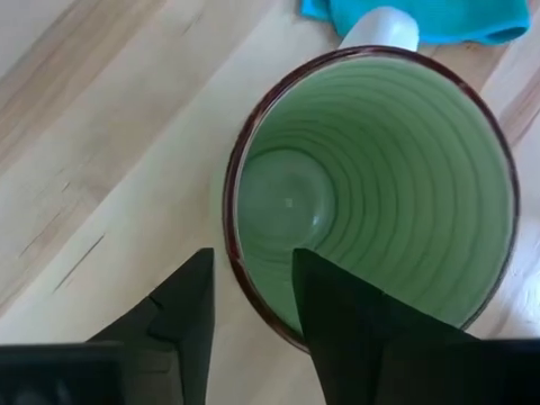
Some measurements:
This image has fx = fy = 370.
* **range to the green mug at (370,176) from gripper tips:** 2.9 inches
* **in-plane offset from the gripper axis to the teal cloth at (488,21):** right: 6.0 inches, up: 3.2 inches
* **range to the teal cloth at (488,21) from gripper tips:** 9.2 inches
